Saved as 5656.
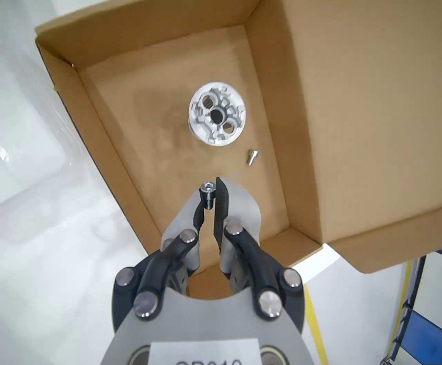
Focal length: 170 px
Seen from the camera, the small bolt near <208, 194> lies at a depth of 115 millimetres.
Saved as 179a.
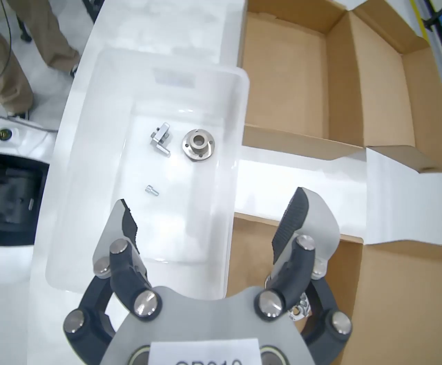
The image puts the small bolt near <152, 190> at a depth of 270 millimetres.
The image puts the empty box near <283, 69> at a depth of 338 millimetres.
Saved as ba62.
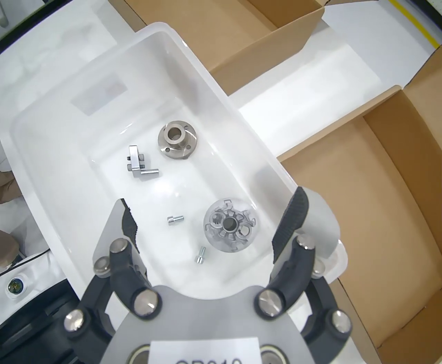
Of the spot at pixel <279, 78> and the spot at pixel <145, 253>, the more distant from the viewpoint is the spot at pixel <279, 78>.
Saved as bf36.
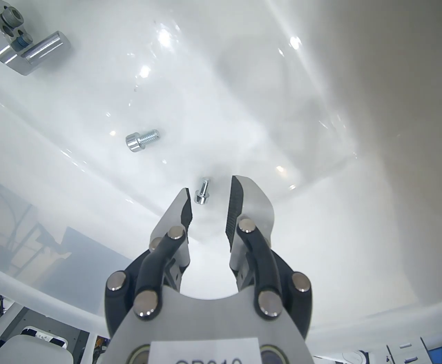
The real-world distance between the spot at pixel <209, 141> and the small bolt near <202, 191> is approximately 45 millimetres.
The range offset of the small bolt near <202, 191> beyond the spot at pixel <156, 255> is 72 millimetres.
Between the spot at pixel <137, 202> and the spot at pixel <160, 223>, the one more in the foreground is the spot at pixel <160, 223>.
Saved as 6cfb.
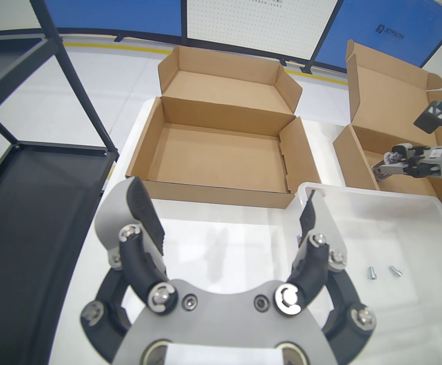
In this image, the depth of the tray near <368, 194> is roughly 277 millimetres.
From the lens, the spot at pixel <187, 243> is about 283 millimetres away.
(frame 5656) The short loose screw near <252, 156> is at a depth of 236 millimetres.
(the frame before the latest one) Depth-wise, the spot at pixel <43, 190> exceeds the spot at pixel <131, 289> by 105 millimetres.
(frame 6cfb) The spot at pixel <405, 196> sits 285 millimetres from the camera.
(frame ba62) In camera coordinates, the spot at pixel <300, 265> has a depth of 68 millimetres.
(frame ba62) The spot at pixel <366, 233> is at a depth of 225 millimetres.
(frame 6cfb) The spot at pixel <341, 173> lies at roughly 415 millimetres from the camera.
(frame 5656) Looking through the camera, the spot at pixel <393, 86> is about 159 millimetres away.
